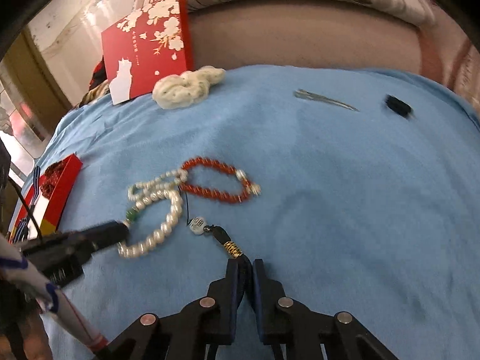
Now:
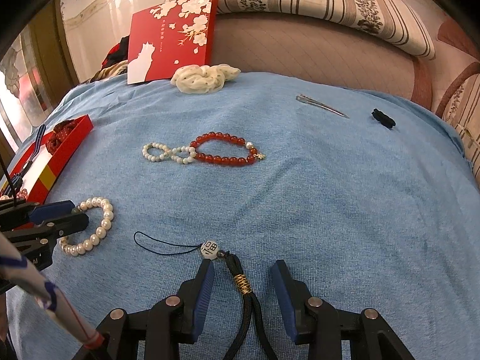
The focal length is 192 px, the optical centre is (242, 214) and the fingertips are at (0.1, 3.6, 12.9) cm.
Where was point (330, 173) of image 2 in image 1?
[343, 202]
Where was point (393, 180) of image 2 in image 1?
[419, 195]
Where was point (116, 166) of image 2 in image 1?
[106, 215]
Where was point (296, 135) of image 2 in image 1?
[297, 151]
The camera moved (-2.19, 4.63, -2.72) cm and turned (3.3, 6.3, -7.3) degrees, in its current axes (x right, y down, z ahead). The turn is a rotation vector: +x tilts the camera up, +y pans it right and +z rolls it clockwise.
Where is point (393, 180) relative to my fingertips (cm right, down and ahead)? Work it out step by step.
Same point in image 1: (419, 195)
Lens distortion: too large to triangulate
Depth ≈ 15.8 cm
Right of the camera ≈ 16.4 cm
Down from the camera ≈ -3.7 cm
Offset = (right, down, depth) − fingertips = (16.4, -3.7, 15.8) − (0.1, 3.6, 12.9) = (16.3, -7.3, 2.9) cm
Between the fingers? no
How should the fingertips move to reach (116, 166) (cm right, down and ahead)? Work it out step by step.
Same point in image 1: (106, 215)
Lens distortion: too large to triangulate
Depth ≈ 18.1 cm
Right of the camera ≈ -14.5 cm
Down from the camera ≈ -5.5 cm
Offset = (right, down, depth) − fingertips = (-14.5, -5.5, 18.1) − (0.1, 3.6, 12.9) = (-14.6, -9.1, 5.2) cm
Between the fingers? no
